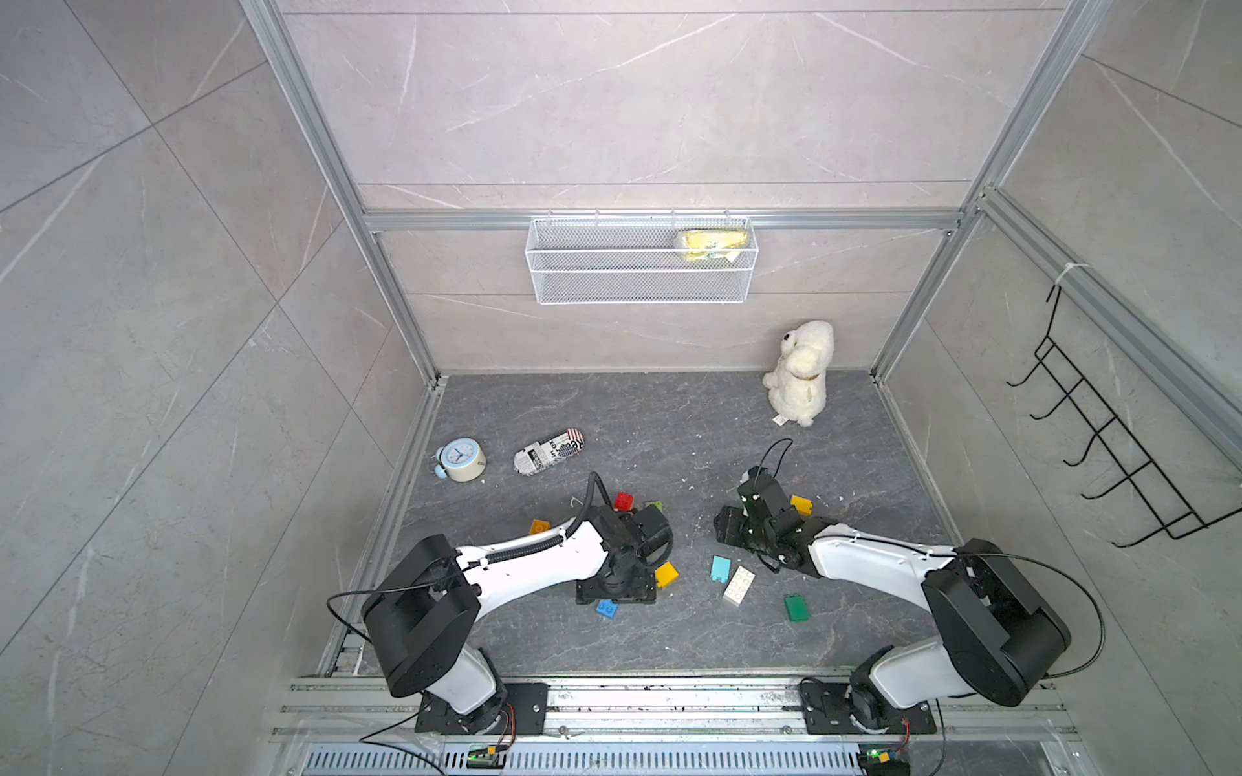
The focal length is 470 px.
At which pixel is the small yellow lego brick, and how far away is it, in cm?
(803, 506), 97.8 cm
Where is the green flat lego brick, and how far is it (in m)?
(796, 606), 0.844 m
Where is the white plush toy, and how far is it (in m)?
(797, 385), 1.066 m
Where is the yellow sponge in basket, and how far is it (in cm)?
(704, 244), 86.4 cm
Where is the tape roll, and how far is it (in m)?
(462, 460), 1.010 m
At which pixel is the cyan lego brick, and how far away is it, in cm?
(721, 566), 89.2 cm
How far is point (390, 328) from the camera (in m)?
1.095
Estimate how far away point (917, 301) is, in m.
1.080
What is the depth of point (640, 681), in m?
0.784
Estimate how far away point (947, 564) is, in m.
0.486
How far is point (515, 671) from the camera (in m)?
0.790
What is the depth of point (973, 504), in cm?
95.7
